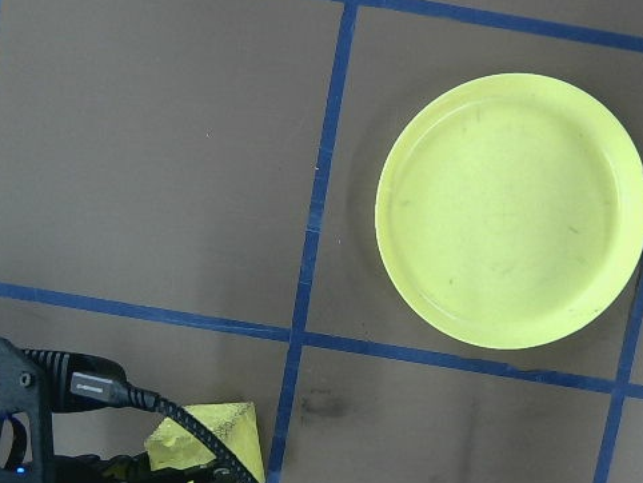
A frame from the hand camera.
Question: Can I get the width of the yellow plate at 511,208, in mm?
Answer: Approximately 185 mm

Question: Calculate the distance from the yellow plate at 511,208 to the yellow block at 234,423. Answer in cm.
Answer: Approximately 23.7 cm

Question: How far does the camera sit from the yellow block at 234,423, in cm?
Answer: Approximately 40.0 cm

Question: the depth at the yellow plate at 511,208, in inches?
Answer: Approximately 16.8 in

